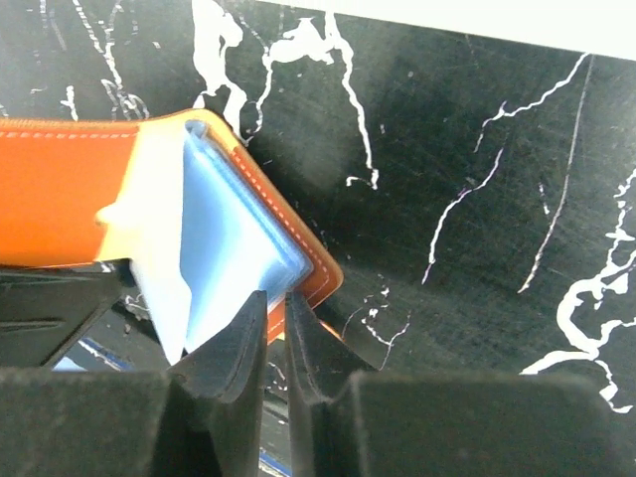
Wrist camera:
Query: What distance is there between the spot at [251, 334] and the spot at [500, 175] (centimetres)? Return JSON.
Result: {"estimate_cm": 7.8}
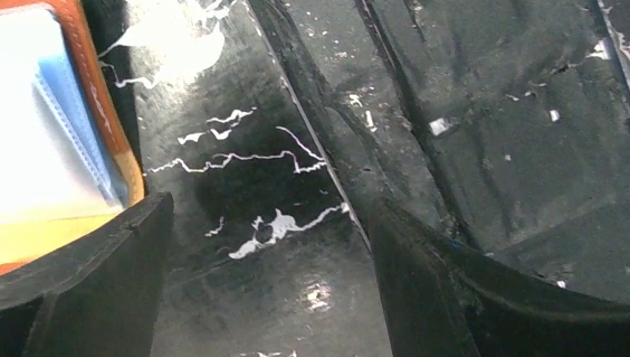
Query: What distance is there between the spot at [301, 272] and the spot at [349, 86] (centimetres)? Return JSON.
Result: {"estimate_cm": 6.7}
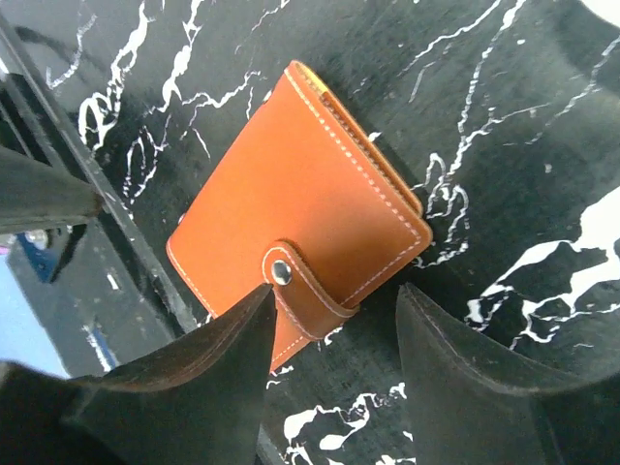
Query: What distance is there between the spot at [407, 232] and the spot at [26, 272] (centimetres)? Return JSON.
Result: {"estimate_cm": 31.9}
